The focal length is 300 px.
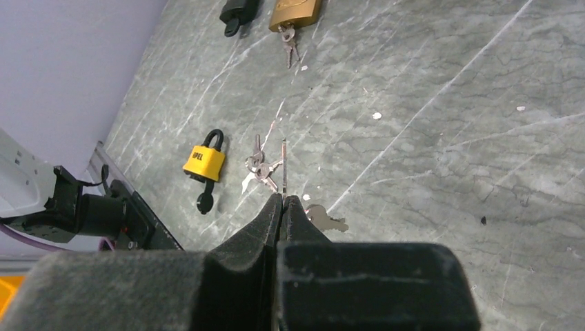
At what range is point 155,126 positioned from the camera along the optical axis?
1.718 ft

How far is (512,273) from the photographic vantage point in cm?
16.8

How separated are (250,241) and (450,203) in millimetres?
161

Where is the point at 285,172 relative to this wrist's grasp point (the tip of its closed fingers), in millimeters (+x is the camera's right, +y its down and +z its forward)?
(-6, -10, 149)

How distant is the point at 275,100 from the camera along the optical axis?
33.8cm

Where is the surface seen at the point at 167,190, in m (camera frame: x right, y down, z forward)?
(-0.192, 0.039, 0.438)

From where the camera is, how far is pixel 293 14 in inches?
13.14

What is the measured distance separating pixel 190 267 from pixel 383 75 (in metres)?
0.257

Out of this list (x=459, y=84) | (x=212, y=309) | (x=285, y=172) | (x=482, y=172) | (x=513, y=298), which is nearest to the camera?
(x=212, y=309)

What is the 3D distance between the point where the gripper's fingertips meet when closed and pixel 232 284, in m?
0.105

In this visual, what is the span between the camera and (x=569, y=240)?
15.8cm

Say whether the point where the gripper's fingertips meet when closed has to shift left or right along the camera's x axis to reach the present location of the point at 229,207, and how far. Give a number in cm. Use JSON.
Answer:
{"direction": "left", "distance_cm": 7.2}

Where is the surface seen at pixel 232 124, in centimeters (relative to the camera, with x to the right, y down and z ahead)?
(-8.3, -5.0, 37.8)

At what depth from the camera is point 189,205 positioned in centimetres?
39.1

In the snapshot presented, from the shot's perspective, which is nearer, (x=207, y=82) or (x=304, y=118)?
(x=304, y=118)

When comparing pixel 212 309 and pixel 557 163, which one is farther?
pixel 557 163

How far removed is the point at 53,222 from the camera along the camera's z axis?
382mm

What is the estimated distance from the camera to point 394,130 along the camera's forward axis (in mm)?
237

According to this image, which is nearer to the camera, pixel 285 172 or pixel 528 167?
pixel 528 167

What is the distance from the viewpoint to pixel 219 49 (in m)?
0.451

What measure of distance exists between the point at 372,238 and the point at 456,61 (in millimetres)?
146

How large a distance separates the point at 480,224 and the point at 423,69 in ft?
0.407

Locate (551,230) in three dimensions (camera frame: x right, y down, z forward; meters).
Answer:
(0.140, 0.037, 0.163)

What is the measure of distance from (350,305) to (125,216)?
519mm

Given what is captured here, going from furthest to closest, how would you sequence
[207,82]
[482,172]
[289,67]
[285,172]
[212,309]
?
[207,82]
[289,67]
[285,172]
[482,172]
[212,309]

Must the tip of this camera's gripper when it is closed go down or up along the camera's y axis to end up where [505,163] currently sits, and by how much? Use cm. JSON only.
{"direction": "up", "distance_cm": 1.9}

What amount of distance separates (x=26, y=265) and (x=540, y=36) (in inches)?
36.53
